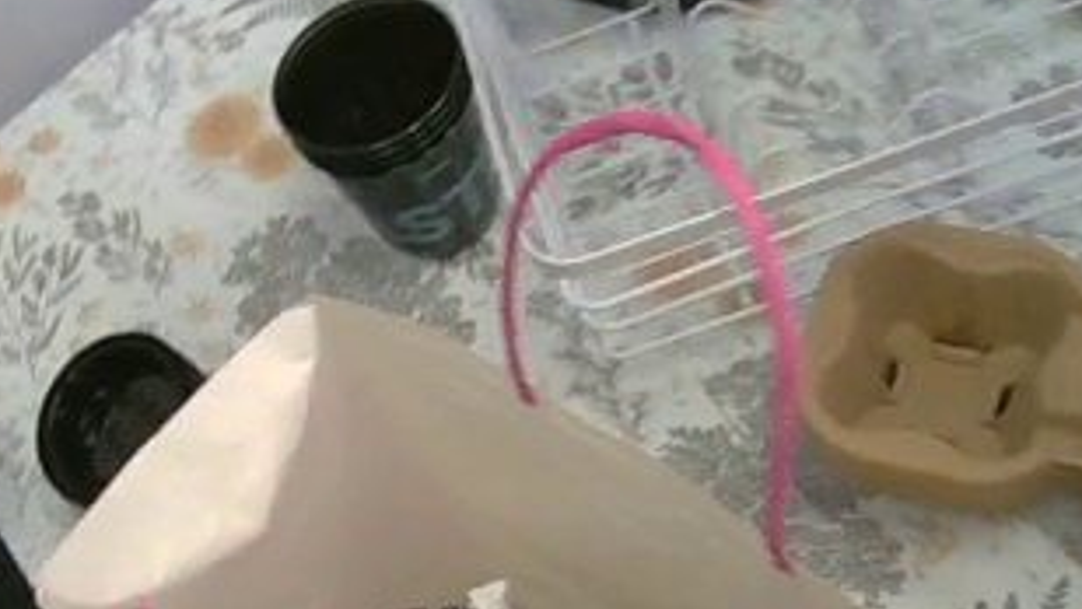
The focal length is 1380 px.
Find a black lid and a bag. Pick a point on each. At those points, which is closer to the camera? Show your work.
Black lid: pixel (124, 386), depth ≈ 68.4 cm
Bag: pixel (358, 474), depth ≈ 40.4 cm
Depths: 40.4 < 68.4
Answer: bag
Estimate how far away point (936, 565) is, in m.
0.552
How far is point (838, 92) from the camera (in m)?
0.656
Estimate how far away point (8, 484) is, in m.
0.712
